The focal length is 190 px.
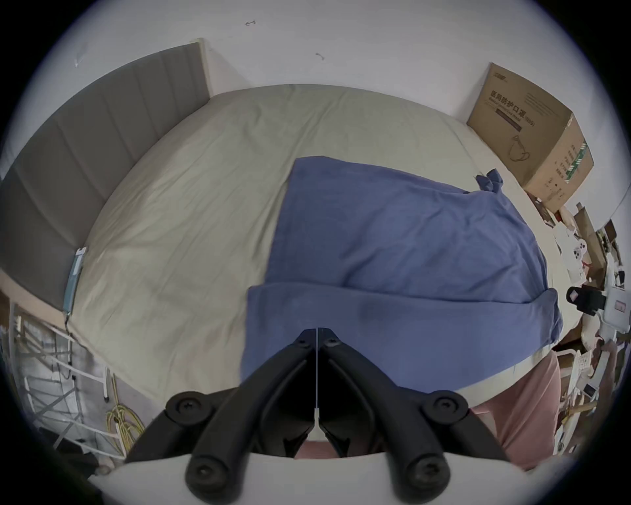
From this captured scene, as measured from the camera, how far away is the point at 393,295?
0.20 m

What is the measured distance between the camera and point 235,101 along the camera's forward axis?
55.3 centimetres

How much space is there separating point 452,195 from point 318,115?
0.41m

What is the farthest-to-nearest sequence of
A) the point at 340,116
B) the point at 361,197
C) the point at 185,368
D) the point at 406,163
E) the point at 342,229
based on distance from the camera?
the point at 340,116, the point at 406,163, the point at 361,197, the point at 342,229, the point at 185,368

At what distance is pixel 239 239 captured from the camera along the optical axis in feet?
0.77

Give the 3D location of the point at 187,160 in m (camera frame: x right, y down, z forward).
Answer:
(-0.296, -0.214, 0.332)

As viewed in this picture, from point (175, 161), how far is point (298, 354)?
49.9 centimetres

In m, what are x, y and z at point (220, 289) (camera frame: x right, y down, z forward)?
(-0.112, 0.042, 0.200)

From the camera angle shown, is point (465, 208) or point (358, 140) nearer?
point (465, 208)

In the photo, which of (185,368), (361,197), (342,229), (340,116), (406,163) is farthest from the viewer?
(340,116)

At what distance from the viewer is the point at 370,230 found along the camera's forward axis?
9.86 inches

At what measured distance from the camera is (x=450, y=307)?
195 mm

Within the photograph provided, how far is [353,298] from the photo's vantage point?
0.643 ft

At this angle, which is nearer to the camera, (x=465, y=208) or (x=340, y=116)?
(x=465, y=208)

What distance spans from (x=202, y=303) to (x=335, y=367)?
0.18m

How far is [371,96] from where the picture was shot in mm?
622

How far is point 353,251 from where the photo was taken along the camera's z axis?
23.4cm

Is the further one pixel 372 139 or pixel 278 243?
pixel 372 139

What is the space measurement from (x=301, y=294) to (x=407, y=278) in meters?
0.13

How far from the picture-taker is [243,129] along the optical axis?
0.40m

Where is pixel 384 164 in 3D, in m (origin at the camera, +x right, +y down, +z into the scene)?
(0.137, -0.179, 0.333)

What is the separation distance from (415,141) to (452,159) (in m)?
0.12

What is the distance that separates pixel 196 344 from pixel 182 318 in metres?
0.04
